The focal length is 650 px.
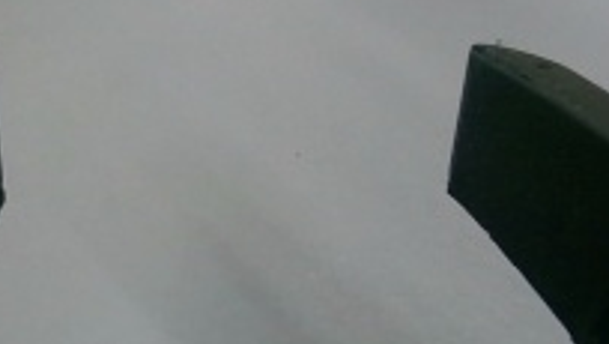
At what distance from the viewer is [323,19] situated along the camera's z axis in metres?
0.22

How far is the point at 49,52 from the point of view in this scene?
208 millimetres

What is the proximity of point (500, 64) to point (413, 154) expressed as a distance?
9.2 centimetres

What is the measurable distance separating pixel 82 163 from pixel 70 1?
7.2 centimetres

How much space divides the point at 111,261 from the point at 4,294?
0.03 meters

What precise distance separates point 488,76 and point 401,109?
9.9cm

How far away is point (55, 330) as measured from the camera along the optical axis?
0.16 metres

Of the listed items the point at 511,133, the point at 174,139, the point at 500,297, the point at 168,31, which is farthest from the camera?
the point at 168,31

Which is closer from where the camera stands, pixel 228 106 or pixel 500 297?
pixel 500 297

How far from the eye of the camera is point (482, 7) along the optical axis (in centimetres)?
22.4

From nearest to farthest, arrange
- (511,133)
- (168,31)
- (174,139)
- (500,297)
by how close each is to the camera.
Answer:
1. (511,133)
2. (500,297)
3. (174,139)
4. (168,31)

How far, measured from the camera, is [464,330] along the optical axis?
16.4 centimetres

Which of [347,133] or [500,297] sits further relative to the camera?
[347,133]

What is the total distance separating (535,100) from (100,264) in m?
0.12

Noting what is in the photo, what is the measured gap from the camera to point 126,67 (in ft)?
0.67

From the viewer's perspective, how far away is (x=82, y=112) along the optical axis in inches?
7.69

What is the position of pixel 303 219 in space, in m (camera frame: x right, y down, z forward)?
(-0.001, 0.012, 0.178)

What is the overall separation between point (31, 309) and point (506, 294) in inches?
4.60

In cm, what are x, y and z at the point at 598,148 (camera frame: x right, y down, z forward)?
(3.4, -0.3, 8.5)

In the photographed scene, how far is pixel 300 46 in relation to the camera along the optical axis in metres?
0.21

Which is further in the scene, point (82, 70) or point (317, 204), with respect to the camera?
point (82, 70)

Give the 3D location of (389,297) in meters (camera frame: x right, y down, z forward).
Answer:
(0.019, 0.030, 0.168)

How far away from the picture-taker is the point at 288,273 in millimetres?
170
